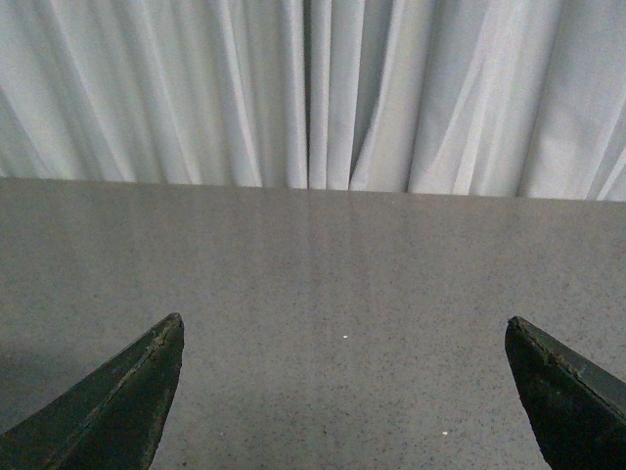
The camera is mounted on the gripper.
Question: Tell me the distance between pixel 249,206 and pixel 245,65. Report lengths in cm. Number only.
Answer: 22.0

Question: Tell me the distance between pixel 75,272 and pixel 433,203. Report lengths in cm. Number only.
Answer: 53.8

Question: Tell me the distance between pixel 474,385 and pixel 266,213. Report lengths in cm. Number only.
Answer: 39.8

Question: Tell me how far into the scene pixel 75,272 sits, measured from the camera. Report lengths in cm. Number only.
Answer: 50.7

